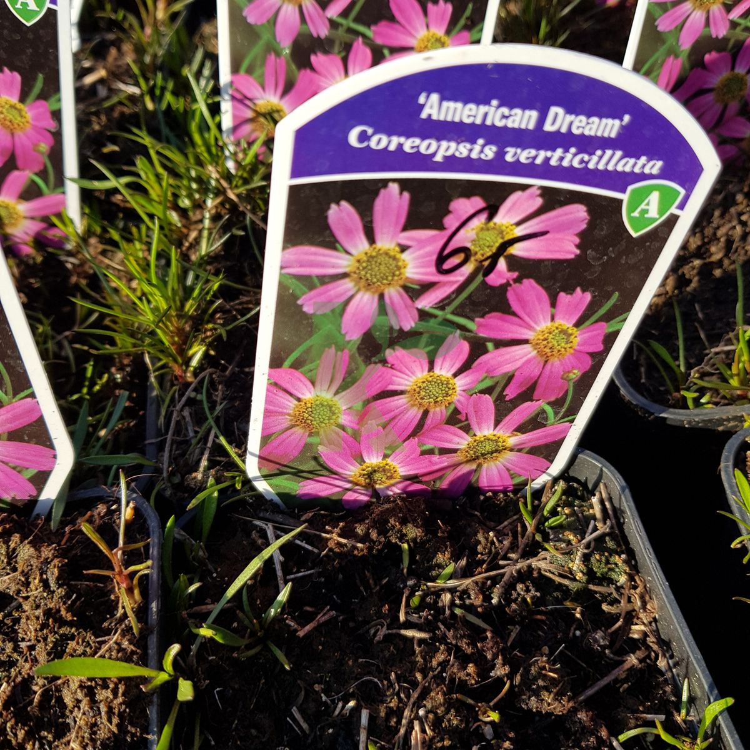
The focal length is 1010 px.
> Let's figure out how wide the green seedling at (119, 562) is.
13 mm
